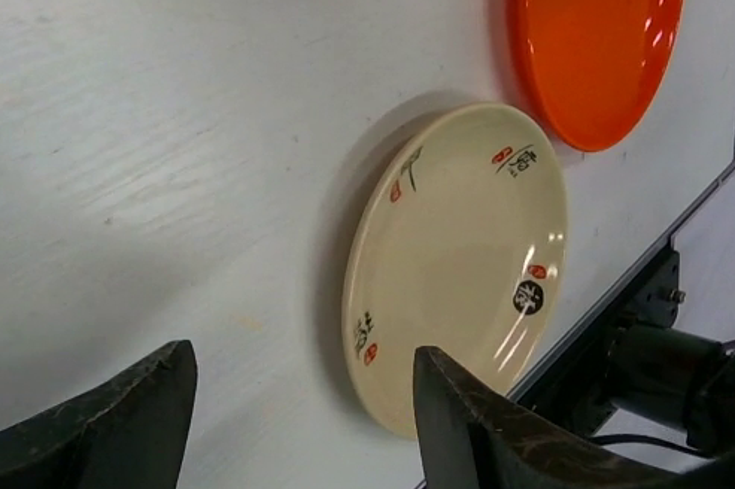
Check the distance from my fingertips to the cream plate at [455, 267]. Measure in centimeters. Digits only.
Answer: 14.6
